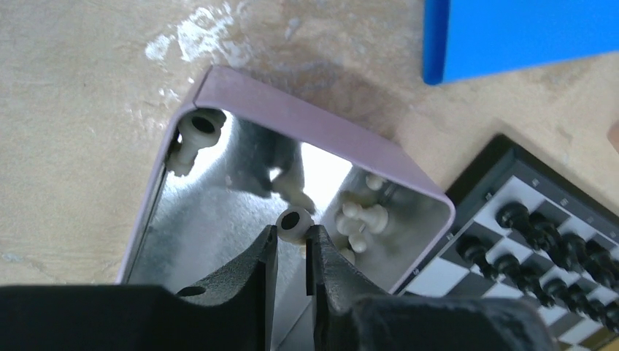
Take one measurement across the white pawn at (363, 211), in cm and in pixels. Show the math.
Physical size ≈ 2.3 cm
Opposite edges: (350, 202), (386, 226)
Size in the image = √((386 − 350)² + (226 − 202)²) = 43 px
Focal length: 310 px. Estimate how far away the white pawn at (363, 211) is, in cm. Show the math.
Depth = focal length × physical size / size in the image = 310 × 2.3 / 43 = 16.6 cm
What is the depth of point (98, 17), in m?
0.12
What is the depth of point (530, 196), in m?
0.18
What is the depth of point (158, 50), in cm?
12.4
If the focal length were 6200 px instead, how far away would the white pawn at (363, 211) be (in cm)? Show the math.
Depth = focal length × physical size / size in the image = 6200 × 2.3 / 43 = 331.6 cm
